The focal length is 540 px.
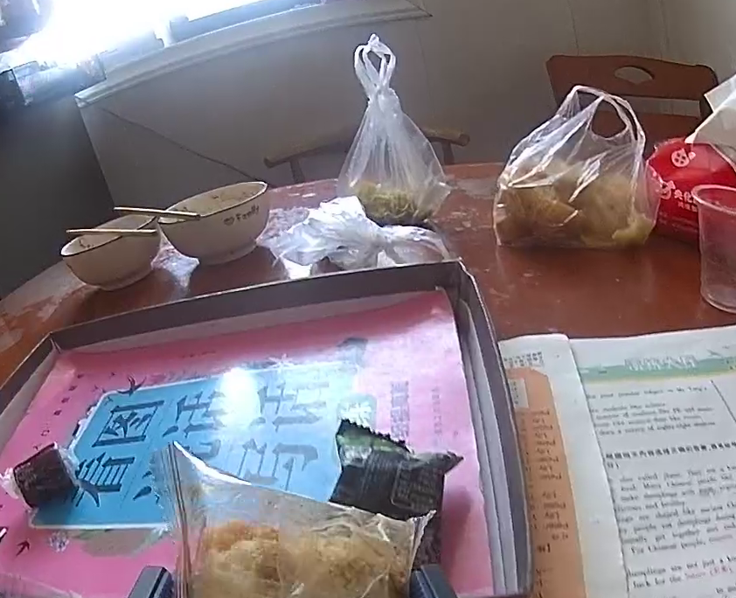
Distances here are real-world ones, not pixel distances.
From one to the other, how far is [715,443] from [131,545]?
0.28 m

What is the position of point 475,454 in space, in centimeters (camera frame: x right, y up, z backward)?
(4.6, -6.3, -21.7)

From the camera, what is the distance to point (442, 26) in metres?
1.19

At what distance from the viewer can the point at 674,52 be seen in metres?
1.10

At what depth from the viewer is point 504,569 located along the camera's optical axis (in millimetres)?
156

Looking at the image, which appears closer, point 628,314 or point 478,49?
point 628,314

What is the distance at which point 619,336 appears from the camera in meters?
0.30

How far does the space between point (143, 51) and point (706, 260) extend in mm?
1364

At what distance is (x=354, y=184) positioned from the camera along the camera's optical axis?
0.54 metres

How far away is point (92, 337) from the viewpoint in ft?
1.17

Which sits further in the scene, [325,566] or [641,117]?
[641,117]

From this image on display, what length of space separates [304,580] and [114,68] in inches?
58.07

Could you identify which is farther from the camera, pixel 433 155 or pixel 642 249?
pixel 433 155

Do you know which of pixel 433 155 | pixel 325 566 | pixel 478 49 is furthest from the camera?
pixel 478 49

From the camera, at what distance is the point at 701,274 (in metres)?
0.34

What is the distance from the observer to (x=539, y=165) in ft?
1.40

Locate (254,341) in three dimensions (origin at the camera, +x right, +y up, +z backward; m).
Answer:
(-0.072, -0.026, -0.336)

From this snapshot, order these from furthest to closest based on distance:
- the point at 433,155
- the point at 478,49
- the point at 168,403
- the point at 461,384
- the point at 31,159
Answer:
the point at 478,49 > the point at 31,159 > the point at 433,155 > the point at 168,403 > the point at 461,384

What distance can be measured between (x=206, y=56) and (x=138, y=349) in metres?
1.13

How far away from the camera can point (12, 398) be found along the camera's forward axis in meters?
0.30

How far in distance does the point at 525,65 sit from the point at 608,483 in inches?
49.01

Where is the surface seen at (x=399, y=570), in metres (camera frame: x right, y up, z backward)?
(0.008, -0.058, -0.105)

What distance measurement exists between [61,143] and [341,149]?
69.0cm
